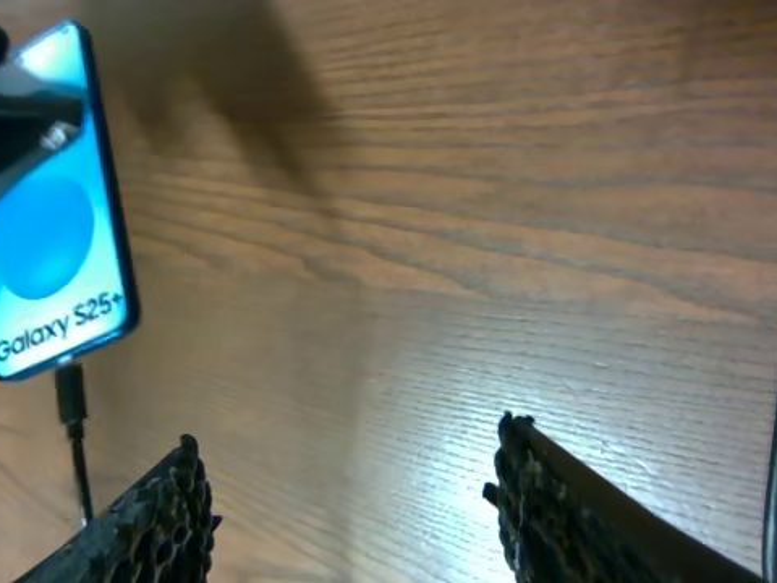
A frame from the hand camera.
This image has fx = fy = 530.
Is the phone @ [60, 293] located on the left relative to the gripper in this image? -> Yes.
tcp to the phone @ [60, 293] along the approach axis, how far -> About 11.8 cm.
